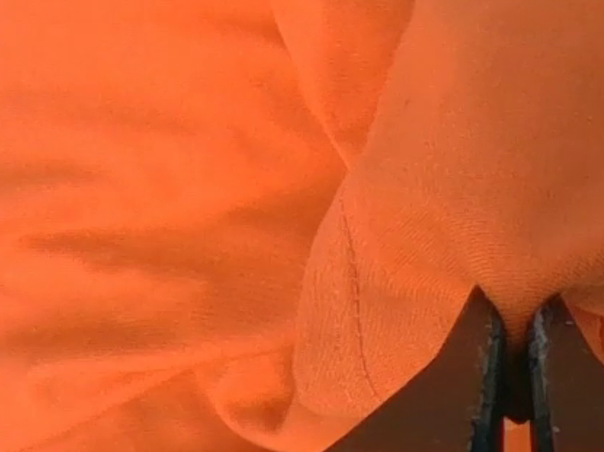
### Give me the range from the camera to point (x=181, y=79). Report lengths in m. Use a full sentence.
Point (x=181, y=79) has a depth from the camera of 0.267 m.

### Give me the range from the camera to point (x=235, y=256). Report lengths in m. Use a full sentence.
Point (x=235, y=256) has a depth from the camera of 0.265 m.

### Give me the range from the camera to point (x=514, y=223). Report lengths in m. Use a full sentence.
Point (x=514, y=223) has a depth from the camera of 0.138 m.

